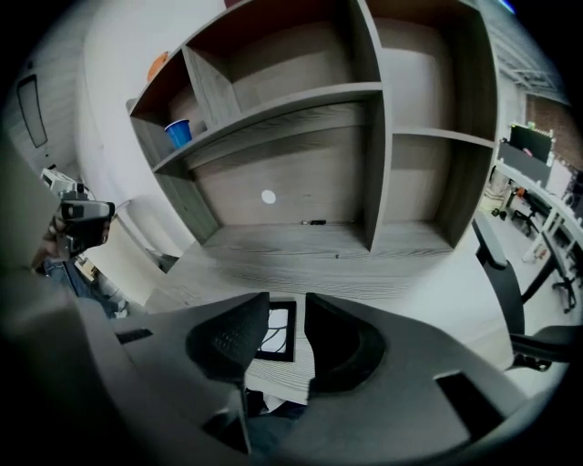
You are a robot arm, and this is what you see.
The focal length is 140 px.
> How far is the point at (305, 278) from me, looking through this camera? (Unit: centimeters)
31.2 centimeters
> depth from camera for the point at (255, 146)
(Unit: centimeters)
34.6 centimeters
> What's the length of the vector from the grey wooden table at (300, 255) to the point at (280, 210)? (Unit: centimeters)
18.2 centimeters
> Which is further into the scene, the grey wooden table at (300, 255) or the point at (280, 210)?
The point at (280, 210)
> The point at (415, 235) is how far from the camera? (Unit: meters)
0.321 meters
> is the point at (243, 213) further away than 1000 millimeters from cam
No
